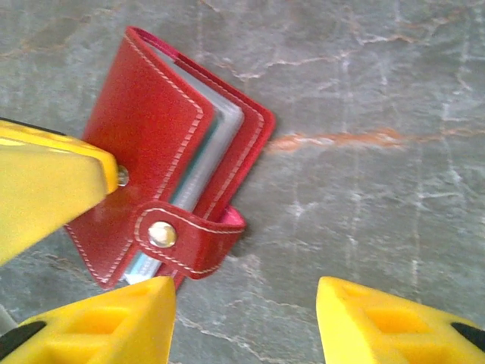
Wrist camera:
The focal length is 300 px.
**Question:** Does the silver snap at x=162, y=234 appear on the right-hand side relative to the gripper?
**Answer:** no

**Question:** Does the card holder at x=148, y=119 appear on the right-hand side relative to the gripper?
**Answer:** no

**Question:** How far is the silver snap at x=162, y=234 from where the picture was taken?
**Answer:** 10.8 cm

**Question:** How much farther forward along the tool axis is the card holder than the fingertips?
**Answer:** 4.4 cm

**Question:** Relative to the claw's center line in the wrist camera, how far up or down is the card holder?
**Answer:** up 4.3 cm

